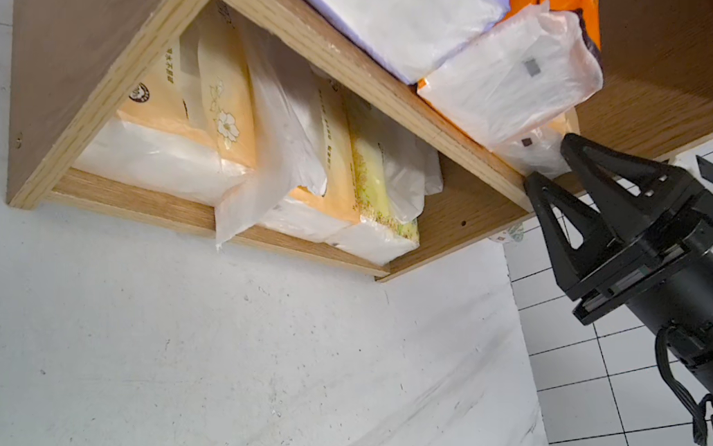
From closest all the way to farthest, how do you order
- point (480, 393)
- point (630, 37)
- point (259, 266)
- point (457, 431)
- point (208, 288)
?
1. point (208, 288)
2. point (259, 266)
3. point (630, 37)
4. point (457, 431)
5. point (480, 393)

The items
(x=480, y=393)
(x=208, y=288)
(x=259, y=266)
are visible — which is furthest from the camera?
(x=480, y=393)

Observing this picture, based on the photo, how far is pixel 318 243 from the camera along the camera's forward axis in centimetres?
38.7

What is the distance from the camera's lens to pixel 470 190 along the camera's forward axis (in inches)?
16.77

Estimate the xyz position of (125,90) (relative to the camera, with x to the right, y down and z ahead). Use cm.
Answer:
(-9.0, -4.7, 18.3)

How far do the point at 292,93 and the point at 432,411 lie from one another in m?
0.330

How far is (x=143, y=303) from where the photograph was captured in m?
0.264

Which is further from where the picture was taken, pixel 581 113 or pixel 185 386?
pixel 581 113

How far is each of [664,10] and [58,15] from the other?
0.394 meters

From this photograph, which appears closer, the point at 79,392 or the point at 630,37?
the point at 79,392

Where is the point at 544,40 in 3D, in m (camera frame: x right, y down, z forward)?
(0.083, -0.074, 0.221)

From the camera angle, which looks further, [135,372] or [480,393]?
[480,393]

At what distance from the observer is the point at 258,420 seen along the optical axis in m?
0.298

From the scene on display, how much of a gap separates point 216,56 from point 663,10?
0.322 m

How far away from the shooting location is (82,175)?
9.63 inches

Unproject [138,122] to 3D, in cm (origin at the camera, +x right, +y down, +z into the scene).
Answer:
(-10.6, -4.4, 22.8)

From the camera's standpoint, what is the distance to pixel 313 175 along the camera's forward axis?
28.8 cm

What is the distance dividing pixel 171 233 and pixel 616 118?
332mm

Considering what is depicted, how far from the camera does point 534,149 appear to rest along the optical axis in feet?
1.017

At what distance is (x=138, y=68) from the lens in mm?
175

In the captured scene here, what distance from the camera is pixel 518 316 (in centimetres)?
79.4

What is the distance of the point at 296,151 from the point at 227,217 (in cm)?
6.0

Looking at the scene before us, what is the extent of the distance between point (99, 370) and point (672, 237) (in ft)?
1.030
